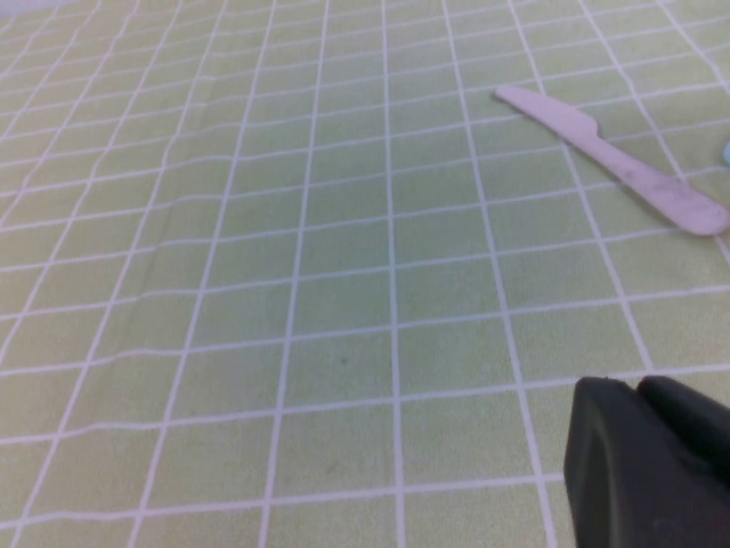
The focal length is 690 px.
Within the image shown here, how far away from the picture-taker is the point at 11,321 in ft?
1.244

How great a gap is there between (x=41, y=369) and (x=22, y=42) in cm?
50.1

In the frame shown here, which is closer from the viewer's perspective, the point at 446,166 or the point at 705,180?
the point at 705,180

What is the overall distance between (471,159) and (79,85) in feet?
1.247

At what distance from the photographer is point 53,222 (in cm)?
44.5

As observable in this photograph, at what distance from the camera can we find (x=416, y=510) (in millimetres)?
246

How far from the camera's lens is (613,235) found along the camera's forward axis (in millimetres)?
330

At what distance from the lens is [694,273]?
30.1cm

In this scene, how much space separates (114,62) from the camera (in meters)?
0.625

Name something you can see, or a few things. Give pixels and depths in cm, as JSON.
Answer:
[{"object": "pale pink plastic knife", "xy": [616, 161], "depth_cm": 36.8}]

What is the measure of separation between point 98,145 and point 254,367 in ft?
0.921

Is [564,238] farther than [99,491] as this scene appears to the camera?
Yes

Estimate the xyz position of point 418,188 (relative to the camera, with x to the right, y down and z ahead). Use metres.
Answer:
(0.028, -0.052, 0.391)

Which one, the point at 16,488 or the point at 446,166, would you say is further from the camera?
the point at 446,166

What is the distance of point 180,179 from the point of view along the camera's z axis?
452 mm

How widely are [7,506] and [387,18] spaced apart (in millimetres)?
451

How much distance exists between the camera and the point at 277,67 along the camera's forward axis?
1.793 feet

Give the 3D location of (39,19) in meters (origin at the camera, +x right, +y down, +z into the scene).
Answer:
(-0.355, -0.283, 0.757)
